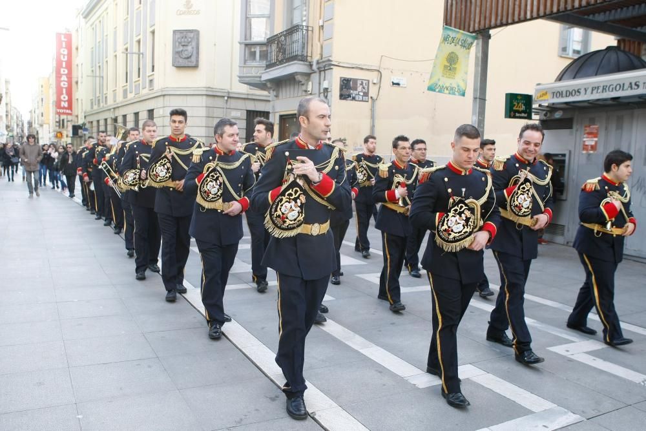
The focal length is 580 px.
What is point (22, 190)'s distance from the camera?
74.6 feet

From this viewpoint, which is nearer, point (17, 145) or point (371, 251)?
point (371, 251)

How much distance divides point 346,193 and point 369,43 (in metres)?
13.9

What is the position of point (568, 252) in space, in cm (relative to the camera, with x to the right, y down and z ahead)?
(472, 71, 1110)

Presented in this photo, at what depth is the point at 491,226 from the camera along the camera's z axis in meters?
4.35

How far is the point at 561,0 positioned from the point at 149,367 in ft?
28.0

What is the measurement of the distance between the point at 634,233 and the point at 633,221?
17.2 ft

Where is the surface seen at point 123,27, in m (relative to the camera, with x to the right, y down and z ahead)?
(-11.61, -10.95, 33.66)

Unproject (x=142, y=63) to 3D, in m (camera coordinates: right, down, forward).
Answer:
(-9.26, -7.78, 29.62)

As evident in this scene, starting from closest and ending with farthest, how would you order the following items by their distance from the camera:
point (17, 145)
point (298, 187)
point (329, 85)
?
point (298, 187) < point (329, 85) < point (17, 145)

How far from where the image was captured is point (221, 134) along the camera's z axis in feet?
19.0

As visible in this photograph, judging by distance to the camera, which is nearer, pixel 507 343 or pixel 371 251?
pixel 507 343

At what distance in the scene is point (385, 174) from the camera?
272 inches

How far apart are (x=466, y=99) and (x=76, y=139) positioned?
42.4 metres

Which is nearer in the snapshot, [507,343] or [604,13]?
[507,343]

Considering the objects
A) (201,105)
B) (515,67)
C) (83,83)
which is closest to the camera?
(515,67)

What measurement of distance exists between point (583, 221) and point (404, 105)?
12734 millimetres

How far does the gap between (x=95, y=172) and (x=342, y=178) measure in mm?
11499

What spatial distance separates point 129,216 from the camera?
9.73m

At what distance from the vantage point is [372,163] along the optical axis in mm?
9891

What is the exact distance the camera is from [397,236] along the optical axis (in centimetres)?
682

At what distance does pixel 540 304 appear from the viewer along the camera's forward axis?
23.9 ft

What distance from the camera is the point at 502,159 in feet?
18.1
